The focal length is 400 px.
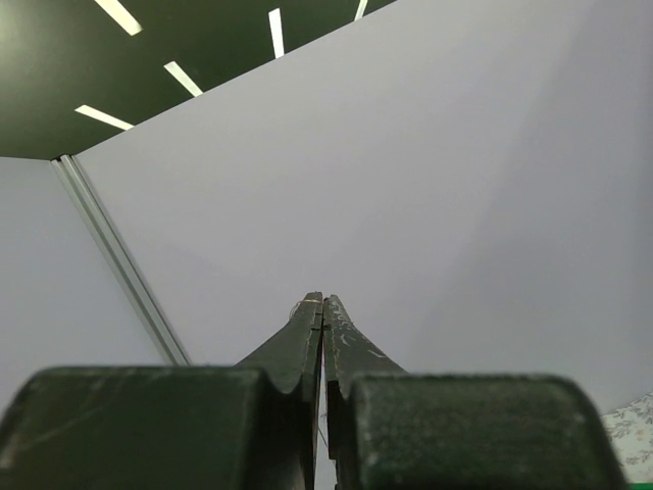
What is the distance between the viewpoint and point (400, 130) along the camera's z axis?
73.1 centimetres

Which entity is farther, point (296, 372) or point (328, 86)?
point (328, 86)

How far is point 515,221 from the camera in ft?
2.490

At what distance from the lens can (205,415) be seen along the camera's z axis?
31 mm

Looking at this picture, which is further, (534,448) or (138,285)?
(138,285)

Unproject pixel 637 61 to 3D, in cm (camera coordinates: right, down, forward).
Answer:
(57.5, -34.7, 73.2)

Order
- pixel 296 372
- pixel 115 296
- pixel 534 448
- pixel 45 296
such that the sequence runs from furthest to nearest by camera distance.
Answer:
pixel 115 296
pixel 45 296
pixel 296 372
pixel 534 448

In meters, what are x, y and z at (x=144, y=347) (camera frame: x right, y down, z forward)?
(-0.322, 0.173, 0.693)

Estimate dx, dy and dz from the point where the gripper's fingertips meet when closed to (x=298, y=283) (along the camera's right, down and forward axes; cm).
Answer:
(-5.4, 4.6, 60.6)

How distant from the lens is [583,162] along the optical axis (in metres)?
0.751

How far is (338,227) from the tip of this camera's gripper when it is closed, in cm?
60.0

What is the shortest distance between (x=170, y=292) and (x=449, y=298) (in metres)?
0.532

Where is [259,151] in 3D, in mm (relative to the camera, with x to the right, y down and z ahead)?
(-125, -177, 726)

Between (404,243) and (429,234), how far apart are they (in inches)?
1.96

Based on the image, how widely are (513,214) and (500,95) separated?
0.223 meters

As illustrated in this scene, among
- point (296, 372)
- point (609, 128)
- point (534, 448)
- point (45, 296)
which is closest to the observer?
point (534, 448)

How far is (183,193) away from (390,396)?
2.479 feet

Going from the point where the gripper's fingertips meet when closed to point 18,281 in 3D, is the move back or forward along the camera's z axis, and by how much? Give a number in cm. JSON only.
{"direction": "forward", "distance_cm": 36.8}

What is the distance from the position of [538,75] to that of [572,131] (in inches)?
4.90

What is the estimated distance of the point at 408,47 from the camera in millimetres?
714

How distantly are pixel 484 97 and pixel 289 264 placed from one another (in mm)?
476

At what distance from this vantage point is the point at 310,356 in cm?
8.7

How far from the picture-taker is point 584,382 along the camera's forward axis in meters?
0.815

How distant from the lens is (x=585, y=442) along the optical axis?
0.030 metres

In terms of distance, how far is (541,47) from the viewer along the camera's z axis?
0.723 meters

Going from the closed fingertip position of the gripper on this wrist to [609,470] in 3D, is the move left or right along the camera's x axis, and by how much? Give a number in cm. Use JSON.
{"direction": "right", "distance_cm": 2.3}

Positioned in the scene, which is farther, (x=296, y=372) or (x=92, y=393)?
(x=296, y=372)
